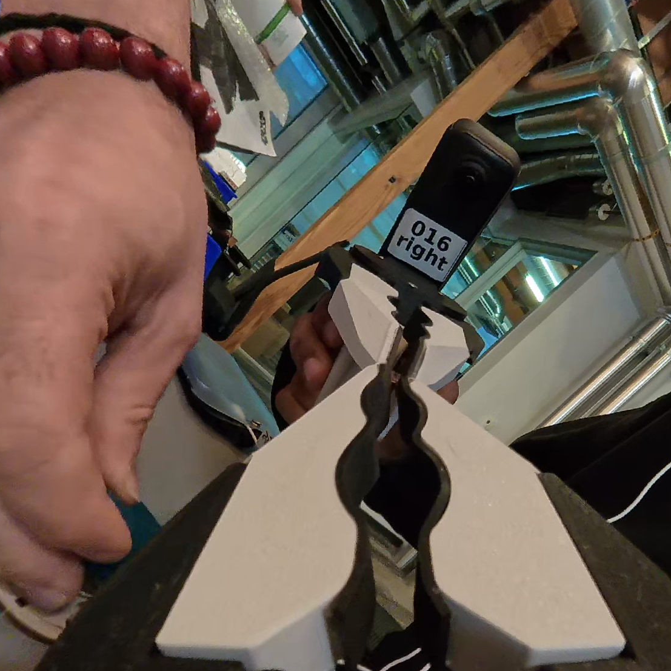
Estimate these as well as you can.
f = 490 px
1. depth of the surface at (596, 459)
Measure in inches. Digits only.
13.2
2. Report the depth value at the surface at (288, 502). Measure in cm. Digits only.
8.5
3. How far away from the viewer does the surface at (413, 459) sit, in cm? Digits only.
31.9
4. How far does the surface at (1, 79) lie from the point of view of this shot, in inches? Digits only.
6.6
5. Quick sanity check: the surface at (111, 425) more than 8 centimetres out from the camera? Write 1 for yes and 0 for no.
1
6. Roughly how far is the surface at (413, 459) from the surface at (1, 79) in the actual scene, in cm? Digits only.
26.1
